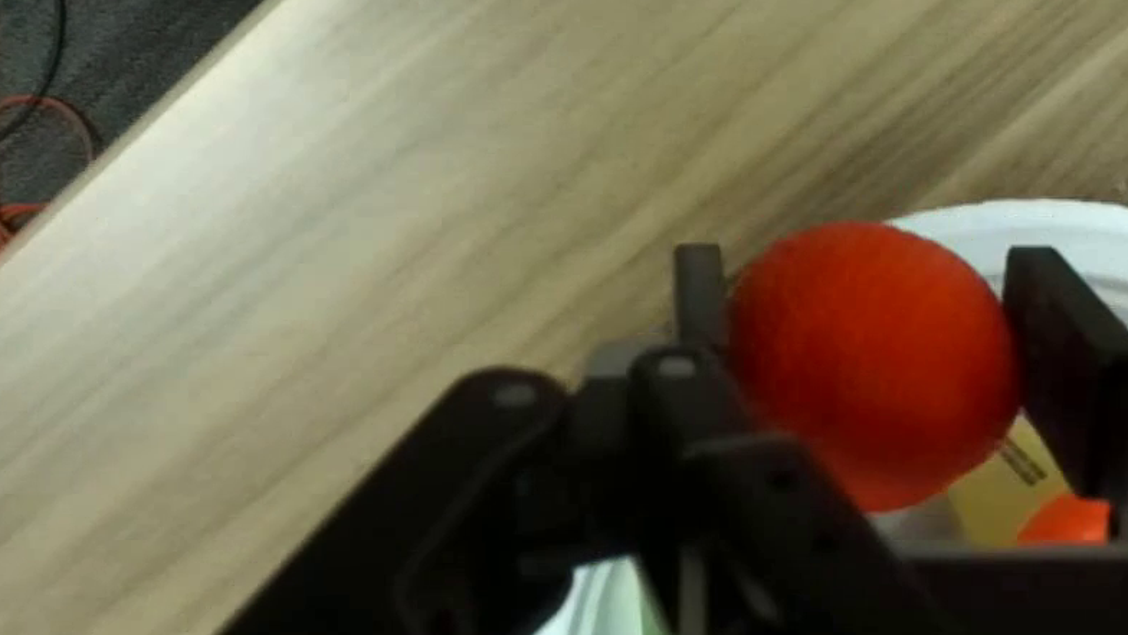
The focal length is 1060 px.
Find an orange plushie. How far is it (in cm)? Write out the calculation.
Position in the image: (874, 356)
Edges: (766, 253), (989, 453)
Size in pixels = √((989 - 766)² + (453 - 253)²) = 300 px
True size ≈ 4.3 cm
Depth = focal length · true size / size in pixels = 1060 · 4.3 / 300 = 15.2 cm
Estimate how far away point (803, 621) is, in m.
0.078
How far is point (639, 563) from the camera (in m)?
0.124
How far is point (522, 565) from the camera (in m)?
0.116
